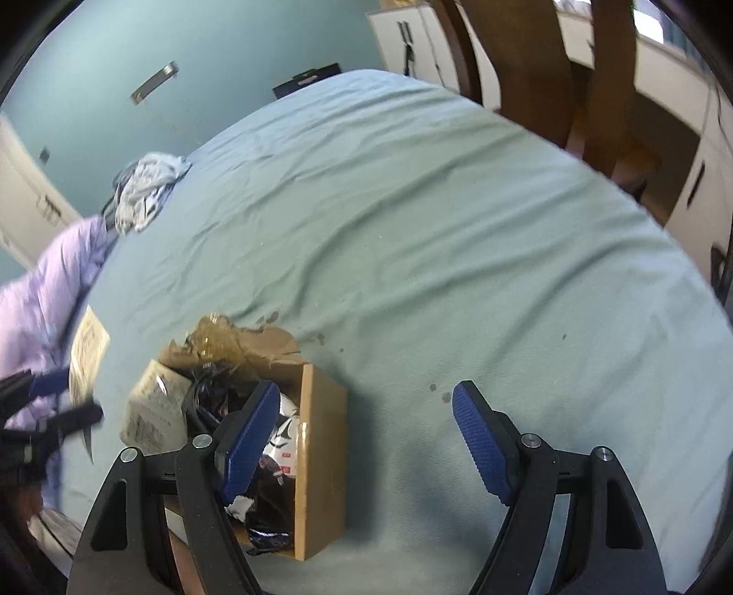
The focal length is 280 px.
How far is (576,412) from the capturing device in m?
0.162

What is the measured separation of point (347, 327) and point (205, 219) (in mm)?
376

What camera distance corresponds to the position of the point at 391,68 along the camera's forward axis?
1.322m

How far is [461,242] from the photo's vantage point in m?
0.262

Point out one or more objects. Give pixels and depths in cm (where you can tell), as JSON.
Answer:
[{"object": "beige sachet pack", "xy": [154, 411], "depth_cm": 17.8}, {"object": "lilac garment", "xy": [46, 297]}, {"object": "packets", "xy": [270, 462], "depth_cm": 16.0}, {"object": "light blue bedsheet", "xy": [412, 229], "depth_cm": 28.8}]

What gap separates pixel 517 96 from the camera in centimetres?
36.4

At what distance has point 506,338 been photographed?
0.208 m

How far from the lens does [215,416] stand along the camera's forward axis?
6.66 inches

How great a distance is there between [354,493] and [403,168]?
374mm

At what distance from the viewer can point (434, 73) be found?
1.039m

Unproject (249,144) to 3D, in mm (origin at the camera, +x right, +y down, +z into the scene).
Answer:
(-288, -413, 571)

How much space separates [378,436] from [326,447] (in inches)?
1.94

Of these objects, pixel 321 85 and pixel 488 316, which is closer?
pixel 488 316

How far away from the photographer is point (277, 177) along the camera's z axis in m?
0.425

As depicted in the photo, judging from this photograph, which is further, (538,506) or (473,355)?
(473,355)

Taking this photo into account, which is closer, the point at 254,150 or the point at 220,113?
the point at 254,150

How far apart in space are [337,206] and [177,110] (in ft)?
5.690

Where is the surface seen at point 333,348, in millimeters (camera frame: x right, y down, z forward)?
(-29, 34, 250)
